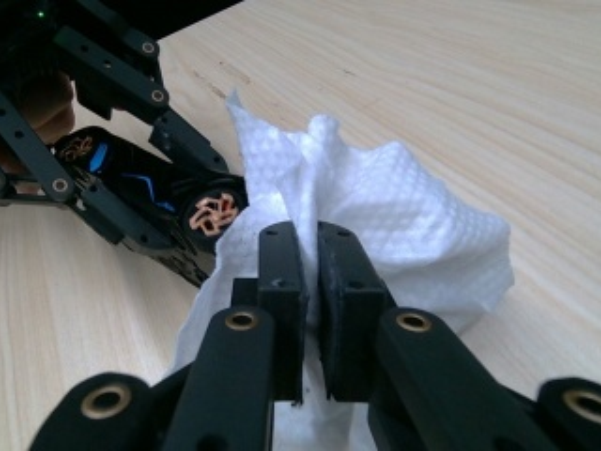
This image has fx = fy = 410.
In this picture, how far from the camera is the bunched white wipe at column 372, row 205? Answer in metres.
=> ~0.118 m
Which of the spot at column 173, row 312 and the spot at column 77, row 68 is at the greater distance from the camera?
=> the spot at column 173, row 312
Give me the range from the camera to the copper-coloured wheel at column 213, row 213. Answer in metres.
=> ~0.145 m
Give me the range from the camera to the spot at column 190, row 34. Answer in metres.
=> ~0.415 m
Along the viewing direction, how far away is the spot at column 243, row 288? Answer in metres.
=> ~0.086 m
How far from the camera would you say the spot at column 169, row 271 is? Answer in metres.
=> ~0.202 m
